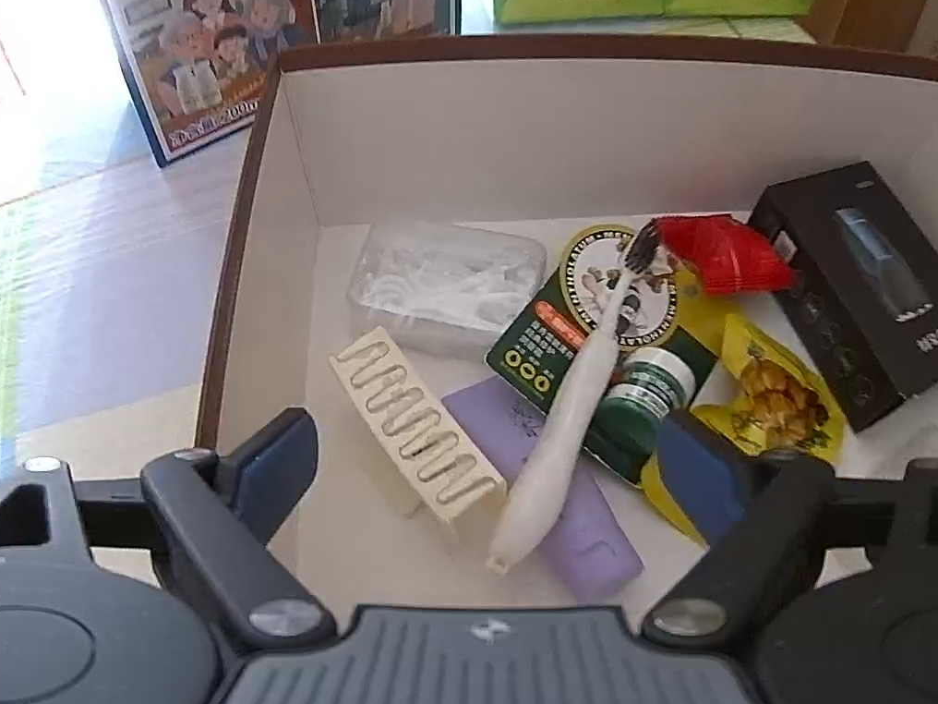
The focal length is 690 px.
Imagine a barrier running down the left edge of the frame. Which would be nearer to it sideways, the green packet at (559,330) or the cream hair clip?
the cream hair clip
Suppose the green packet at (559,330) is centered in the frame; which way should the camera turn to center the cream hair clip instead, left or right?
left
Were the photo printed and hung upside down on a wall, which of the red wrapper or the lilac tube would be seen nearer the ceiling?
the lilac tube
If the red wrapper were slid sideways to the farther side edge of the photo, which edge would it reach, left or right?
left
